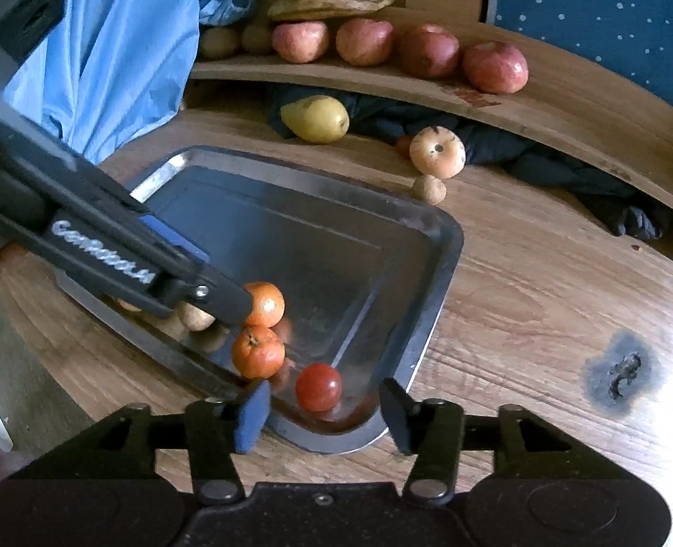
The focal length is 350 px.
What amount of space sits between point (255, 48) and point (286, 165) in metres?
0.218

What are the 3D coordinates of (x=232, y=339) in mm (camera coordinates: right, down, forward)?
(-65, 41, 214)

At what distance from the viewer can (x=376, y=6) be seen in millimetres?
313

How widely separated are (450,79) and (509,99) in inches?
2.62

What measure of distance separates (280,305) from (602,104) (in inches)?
15.84

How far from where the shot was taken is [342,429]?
0.559 feet

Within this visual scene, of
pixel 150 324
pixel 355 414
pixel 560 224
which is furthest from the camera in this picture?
pixel 560 224

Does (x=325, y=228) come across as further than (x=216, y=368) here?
Yes

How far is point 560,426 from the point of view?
6.70 inches

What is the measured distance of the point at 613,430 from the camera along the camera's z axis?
6.40 inches

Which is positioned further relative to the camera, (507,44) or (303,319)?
(507,44)

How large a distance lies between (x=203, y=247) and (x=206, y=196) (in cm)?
6.7

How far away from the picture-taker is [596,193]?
0.949 feet

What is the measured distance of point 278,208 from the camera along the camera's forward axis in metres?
0.293

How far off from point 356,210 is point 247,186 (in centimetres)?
10.4

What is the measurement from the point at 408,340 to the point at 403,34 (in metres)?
0.324

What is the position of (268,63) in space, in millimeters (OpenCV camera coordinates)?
(-80, -258, 376)

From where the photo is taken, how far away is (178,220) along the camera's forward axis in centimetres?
28.9

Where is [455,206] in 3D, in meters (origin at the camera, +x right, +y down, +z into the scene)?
(0.104, -0.059, 0.296)

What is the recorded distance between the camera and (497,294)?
0.767 feet

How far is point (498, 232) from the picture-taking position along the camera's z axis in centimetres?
27.4

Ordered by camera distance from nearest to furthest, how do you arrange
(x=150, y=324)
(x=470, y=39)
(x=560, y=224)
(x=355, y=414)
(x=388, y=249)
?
(x=355, y=414) < (x=150, y=324) < (x=388, y=249) < (x=560, y=224) < (x=470, y=39)

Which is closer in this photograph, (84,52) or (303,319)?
(303,319)
